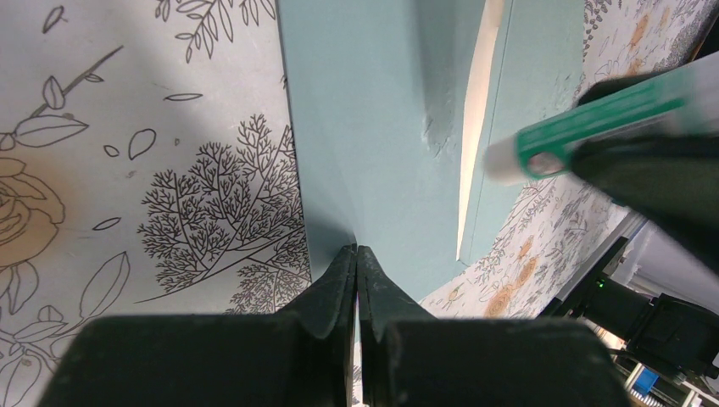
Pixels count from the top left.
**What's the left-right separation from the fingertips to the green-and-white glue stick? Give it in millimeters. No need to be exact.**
Right by 76 millimeters.

